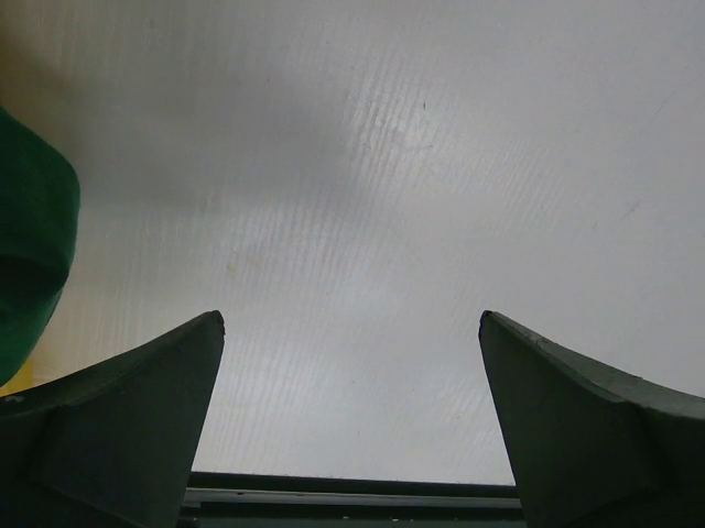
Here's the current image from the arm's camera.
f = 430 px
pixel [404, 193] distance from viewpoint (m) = 0.21
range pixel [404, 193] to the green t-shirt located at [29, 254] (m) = 0.15
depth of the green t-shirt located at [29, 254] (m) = 0.12
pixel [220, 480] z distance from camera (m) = 0.27
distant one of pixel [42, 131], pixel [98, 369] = pixel [42, 131]
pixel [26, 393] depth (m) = 0.08
